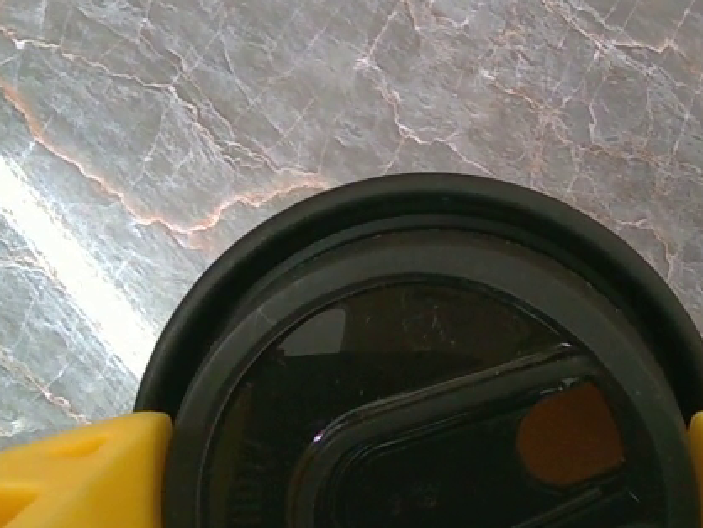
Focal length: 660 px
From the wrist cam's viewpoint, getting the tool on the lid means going up.
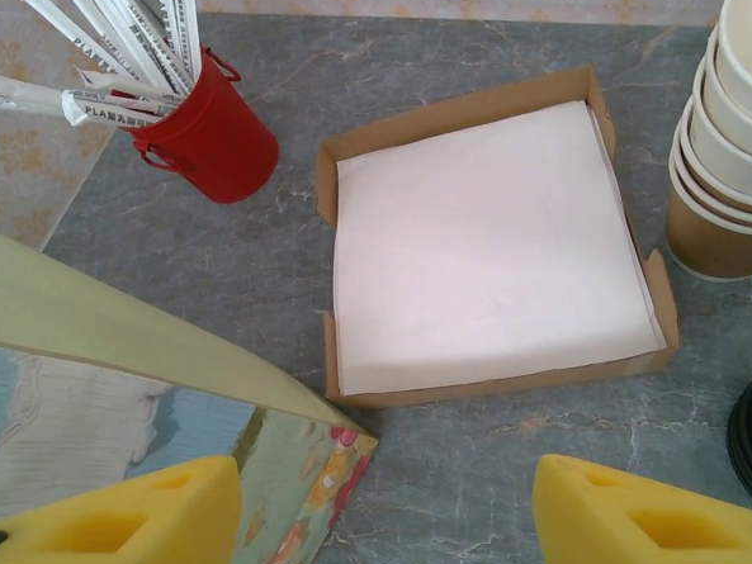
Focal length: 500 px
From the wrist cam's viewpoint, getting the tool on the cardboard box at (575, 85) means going up.
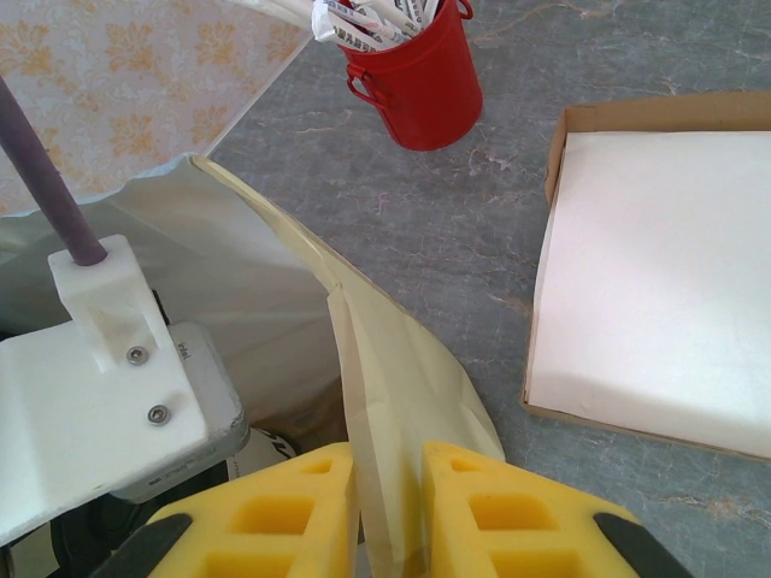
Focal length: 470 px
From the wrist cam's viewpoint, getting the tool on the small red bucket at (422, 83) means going up.
